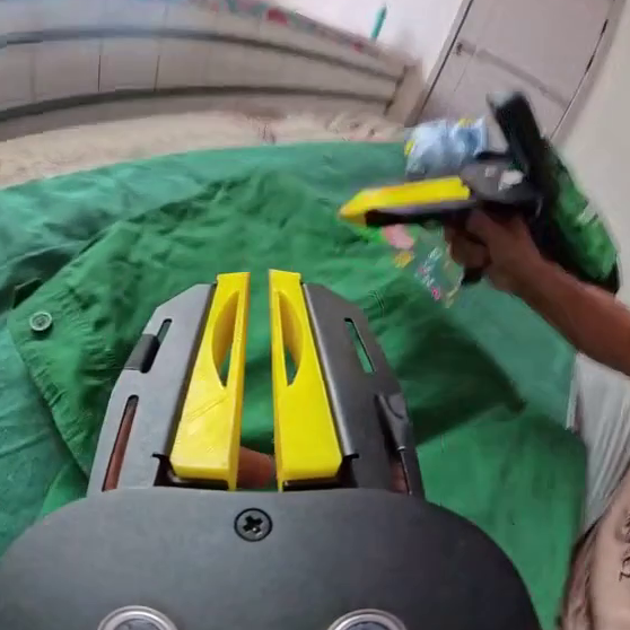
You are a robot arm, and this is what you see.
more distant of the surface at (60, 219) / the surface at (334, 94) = surface at (334, 94)
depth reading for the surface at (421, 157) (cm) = 103.4
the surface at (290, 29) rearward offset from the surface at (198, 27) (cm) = 36.6
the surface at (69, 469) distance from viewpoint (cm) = 21.5
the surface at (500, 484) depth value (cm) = 32.6
